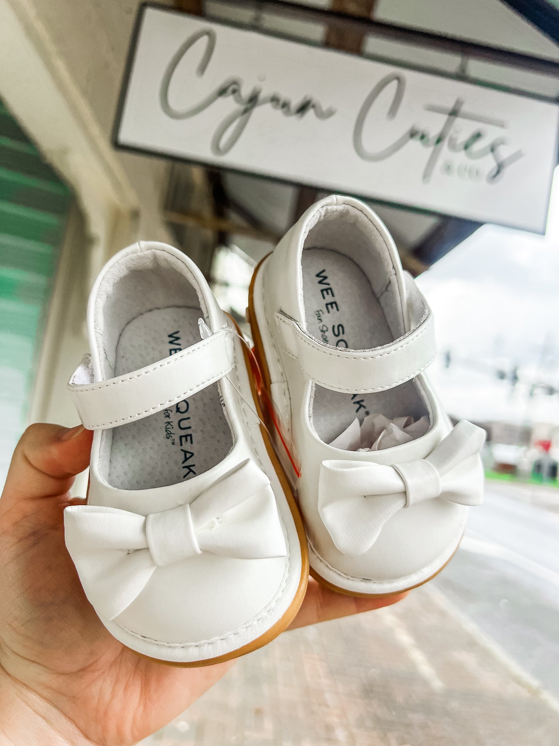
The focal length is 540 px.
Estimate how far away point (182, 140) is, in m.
0.264
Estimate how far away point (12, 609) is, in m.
0.175
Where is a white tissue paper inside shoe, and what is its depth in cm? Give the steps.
Position in the image: (380, 433)
Opposite edges: (329, 443), (428, 424)
Size in the image = √((428 - 329)² + (443 - 424)²) = 101 px
Real size ≈ 3.6 cm
Distance from the camera = focal length × real size / size in the image = 540 × 3.6 / 101 = 19.2 cm
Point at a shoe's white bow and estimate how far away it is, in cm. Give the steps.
Position in the image: (171, 536)
Opposite edges: (76, 565), (276, 506)
Size in the image = √((276 - 76)² + (565 - 506)²) = 209 px
Real size ≈ 5.6 cm
Distance from the camera = focal length × real size / size in the image = 540 × 5.6 / 209 = 14.5 cm
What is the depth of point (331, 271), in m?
0.222
